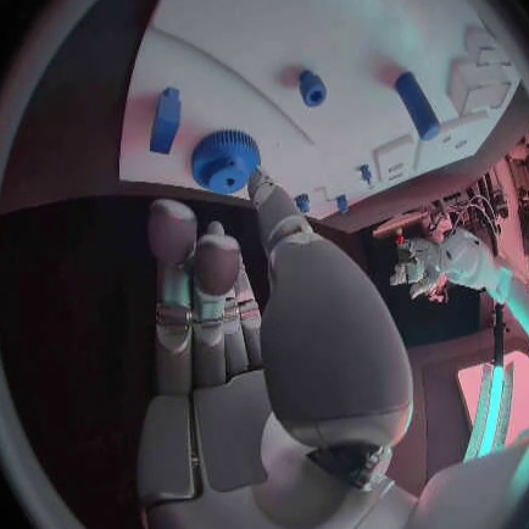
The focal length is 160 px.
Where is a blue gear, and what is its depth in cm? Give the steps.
Location: (223, 162)
Edge pixels: (226, 131), (226, 193)
Apparent size = 193 - 131 = 62 px
Real size ≈ 4.4 cm
Distance from the camera = focal length × real size / apparent size = 160 × 4.4 / 62 = 11.4 cm
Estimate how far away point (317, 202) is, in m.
0.291
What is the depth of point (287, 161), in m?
0.157
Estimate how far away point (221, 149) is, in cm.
10.3
